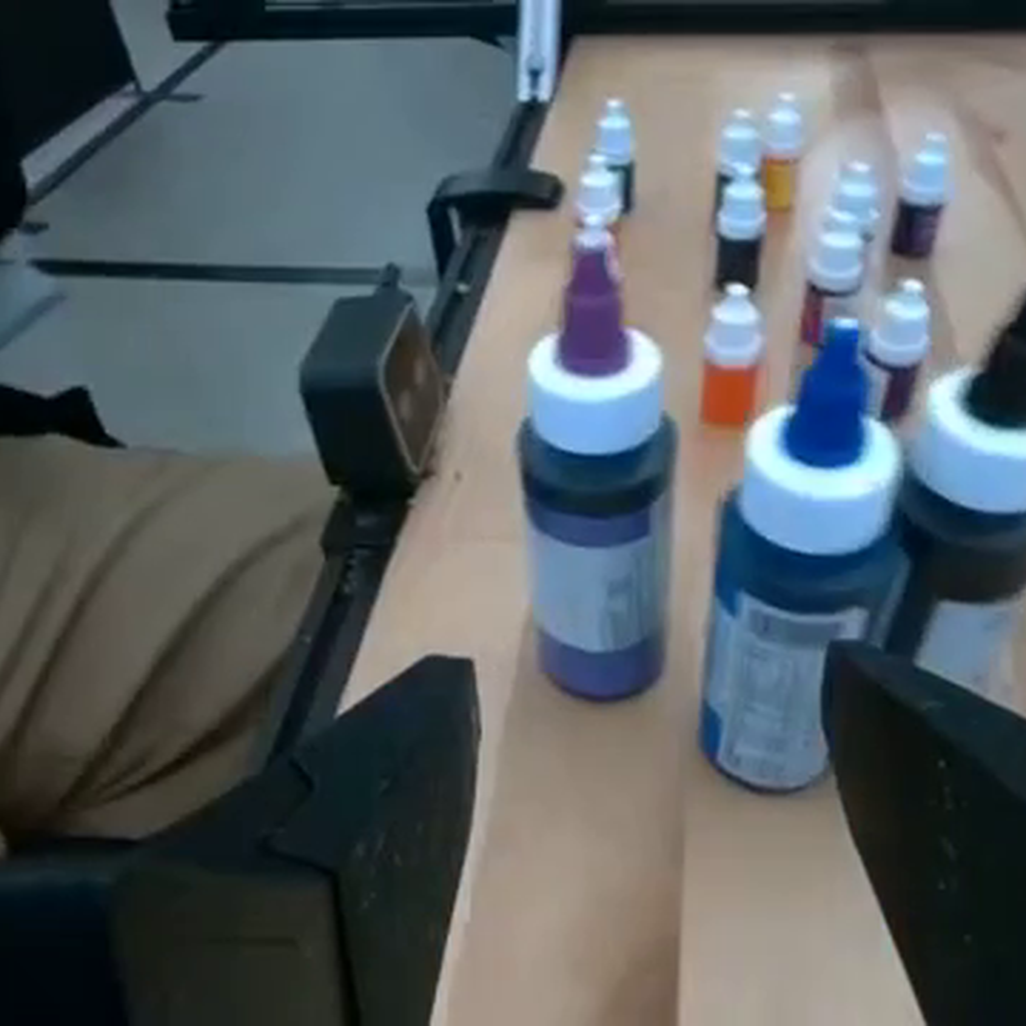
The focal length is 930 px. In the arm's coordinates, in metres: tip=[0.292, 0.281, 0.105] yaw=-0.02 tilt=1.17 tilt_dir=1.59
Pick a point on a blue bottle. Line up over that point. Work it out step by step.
Blue bottle: at (810, 560)
Where the gripper would land: (666, 1014)
Error right in the picture ~ 0.031 m
Error up in the picture ~ 0.051 m
Picture right, in the arm's axes = (cos(yaw), sin(yaw)) = (cos(-0.02), sin(-0.02)) = (1.000, -0.020)
Picture up, in the arm's axes = (-sin(yaw), cos(yaw)) = (0.020, 1.000)
Move = error right * picture right + error up * picture up = 0.031 * (1.000, -0.020) + 0.051 * (0.020, 1.000) = (0.032, 0.050) m
Goal = tip + move = (0.292, 0.281) + (0.032, 0.050) = (0.324, 0.331) m
Distance to move = sqrt(0.032**2 + 0.050**2) = 0.059 m
Already lined up (within 0.02 m)? 0.059 >= 0.02, so no
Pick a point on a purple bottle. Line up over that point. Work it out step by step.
Purple bottle: at (597, 437)
Where the gripper would land: (666, 1014)
Error right in the picture ~ -0.007 m
Error up in the picture ~ 0.079 m
Picture right, in the arm's axes = (cos(yaw), sin(yaw)) = (cos(-0.02), sin(-0.02)) = (1.000, -0.020)
Picture up, in the arm's axes = (-sin(yaw), cos(yaw)) = (0.020, 1.000)
Move = error right * picture right + error up * picture up = -0.007 * (1.000, -0.020) + 0.079 * (0.020, 1.000) = (-0.005, 0.079) m
Goal = tip + move = (0.292, 0.281) + (-0.005, 0.079) = (0.287, 0.360) m
Distance to move = sqrt((-0.005)**2 + 0.079**2) = 0.079 m
Already lined up (within 0.02 m)? 0.079 >= 0.02, so no
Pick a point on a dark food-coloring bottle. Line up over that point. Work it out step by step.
Dark food-coloring bottle: at (996, 446)
Where the gripper would land: (666, 1014)
Error right in the picture ~ 0.065 m
Error up in the picture ~ 0.061 m
Picture right, in the arm's axes = (cos(yaw), sin(yaw)) = (cos(-0.02), sin(-0.02)) = (1.000, -0.020)
Picture up, in the arm's axes = (-sin(yaw), cos(yaw)) = (0.020, 1.000)
Move = error right * picture right + error up * picture up = 0.065 * (1.000, -0.020) + 0.061 * (0.020, 1.000) = (0.066, 0.060) m
Goal = tip + move = (0.292, 0.281) + (0.066, 0.060) = (0.358, 0.341) m
Distance to move = sqrt(0.066**2 + 0.060**2) = 0.089 m
Already lined up (within 0.02 m)? 0.089 >= 0.02, so no
